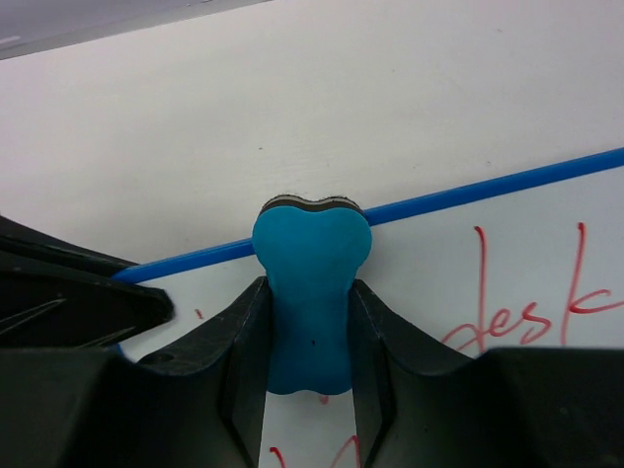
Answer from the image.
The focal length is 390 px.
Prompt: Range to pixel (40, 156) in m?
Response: roughly 0.364 metres

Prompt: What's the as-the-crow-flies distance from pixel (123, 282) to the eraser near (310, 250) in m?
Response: roughly 0.076 metres

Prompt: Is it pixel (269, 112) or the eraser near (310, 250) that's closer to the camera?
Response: the eraser near (310, 250)

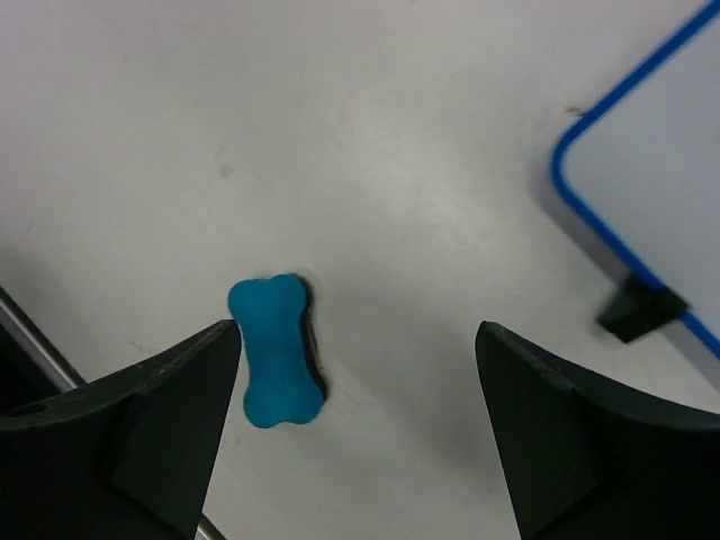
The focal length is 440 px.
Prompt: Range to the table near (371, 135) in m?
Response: roughly 0.222 metres

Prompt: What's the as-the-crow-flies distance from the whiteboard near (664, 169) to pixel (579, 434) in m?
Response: roughly 0.136 metres

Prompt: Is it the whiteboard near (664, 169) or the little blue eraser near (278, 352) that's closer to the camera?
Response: the whiteboard

